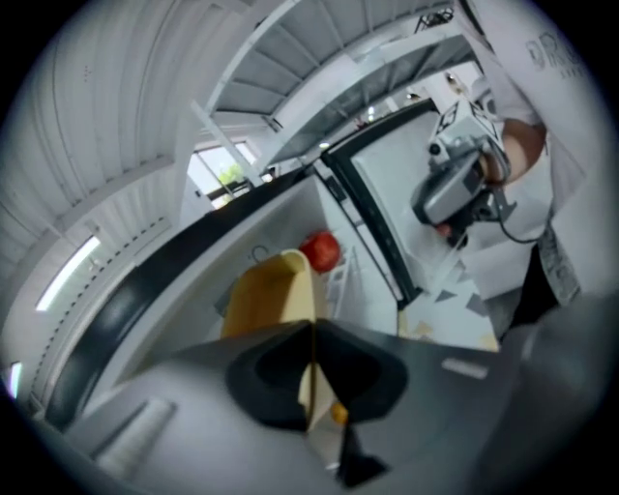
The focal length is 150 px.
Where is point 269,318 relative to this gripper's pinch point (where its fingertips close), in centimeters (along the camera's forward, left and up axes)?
(4.9, 5.7, -3.1)

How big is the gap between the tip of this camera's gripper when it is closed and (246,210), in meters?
0.110

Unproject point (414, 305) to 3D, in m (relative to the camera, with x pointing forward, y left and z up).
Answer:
(0.369, -0.311, -0.173)

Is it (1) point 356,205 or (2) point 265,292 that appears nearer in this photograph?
(2) point 265,292

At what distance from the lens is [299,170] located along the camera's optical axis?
0.726ft

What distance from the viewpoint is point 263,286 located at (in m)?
0.183

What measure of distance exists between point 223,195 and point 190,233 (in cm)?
454.2

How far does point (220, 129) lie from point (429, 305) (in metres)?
1.091

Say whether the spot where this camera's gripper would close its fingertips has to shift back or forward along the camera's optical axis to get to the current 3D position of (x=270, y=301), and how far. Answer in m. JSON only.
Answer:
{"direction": "forward", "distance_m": 0.061}

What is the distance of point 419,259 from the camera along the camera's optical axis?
279 mm

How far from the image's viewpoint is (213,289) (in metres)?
0.245

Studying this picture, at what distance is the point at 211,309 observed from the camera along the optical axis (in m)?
0.229

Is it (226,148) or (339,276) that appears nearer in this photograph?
(339,276)

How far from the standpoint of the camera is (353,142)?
0.221 m

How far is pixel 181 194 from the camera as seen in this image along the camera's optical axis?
2047 mm

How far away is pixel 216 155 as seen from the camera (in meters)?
3.405

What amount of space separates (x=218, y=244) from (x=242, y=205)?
43 millimetres

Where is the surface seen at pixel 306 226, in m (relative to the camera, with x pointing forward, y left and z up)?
(0.317, 0.011, 0.046)

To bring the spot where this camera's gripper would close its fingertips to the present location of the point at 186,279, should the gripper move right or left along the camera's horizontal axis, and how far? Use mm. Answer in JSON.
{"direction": "left", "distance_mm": 86}

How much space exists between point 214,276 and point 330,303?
0.225 m

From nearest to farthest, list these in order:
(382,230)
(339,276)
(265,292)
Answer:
(265,292) → (339,276) → (382,230)

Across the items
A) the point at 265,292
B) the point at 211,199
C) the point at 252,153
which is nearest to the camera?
the point at 265,292

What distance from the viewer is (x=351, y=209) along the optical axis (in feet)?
0.909

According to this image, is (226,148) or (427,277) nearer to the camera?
(427,277)

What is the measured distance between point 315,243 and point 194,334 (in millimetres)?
268

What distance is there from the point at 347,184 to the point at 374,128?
0.438 feet

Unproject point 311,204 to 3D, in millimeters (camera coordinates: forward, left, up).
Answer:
(279, -2, 85)
